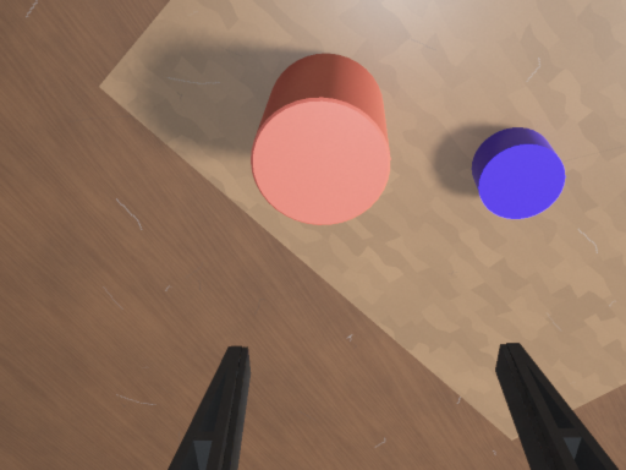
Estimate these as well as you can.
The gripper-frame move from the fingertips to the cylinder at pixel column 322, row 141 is 1.1 cm left, 0.1 cm up and 12.4 cm forward.
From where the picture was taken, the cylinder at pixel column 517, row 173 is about 28.5 cm away.
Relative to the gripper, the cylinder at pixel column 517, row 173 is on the right.
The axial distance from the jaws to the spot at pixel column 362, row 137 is 12.3 cm.
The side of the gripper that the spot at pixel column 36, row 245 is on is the left.
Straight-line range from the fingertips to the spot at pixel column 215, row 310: 25.4 cm.
